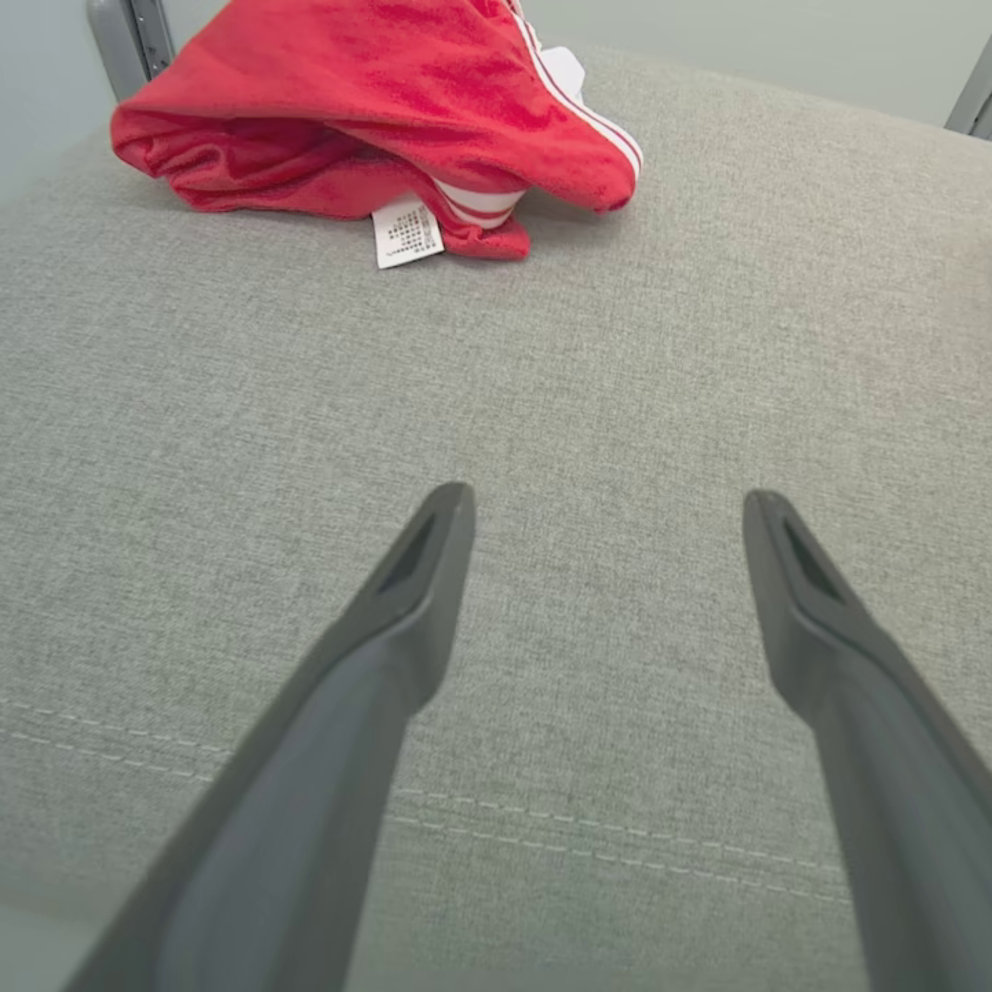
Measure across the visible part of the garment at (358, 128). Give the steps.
Real size ≈ 19.3 cm
Endpoints: (112, 128), (620, 128)
Size in pixels = 620 − 112 = 508 px
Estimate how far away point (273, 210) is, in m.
0.270
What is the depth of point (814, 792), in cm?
18.3
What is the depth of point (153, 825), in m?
0.178
